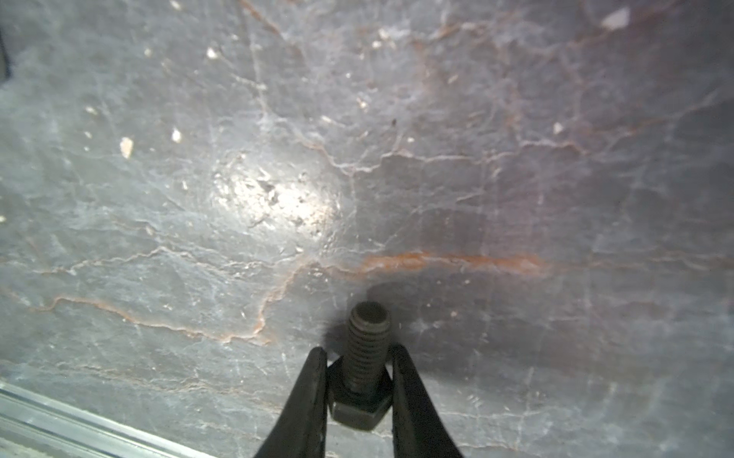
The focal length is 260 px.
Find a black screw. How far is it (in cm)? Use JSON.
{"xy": [368, 339], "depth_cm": 7.8}
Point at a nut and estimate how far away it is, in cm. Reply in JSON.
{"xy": [358, 411], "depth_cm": 8.1}
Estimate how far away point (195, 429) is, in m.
0.136
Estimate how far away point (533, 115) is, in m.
0.061
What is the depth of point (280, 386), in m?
0.113
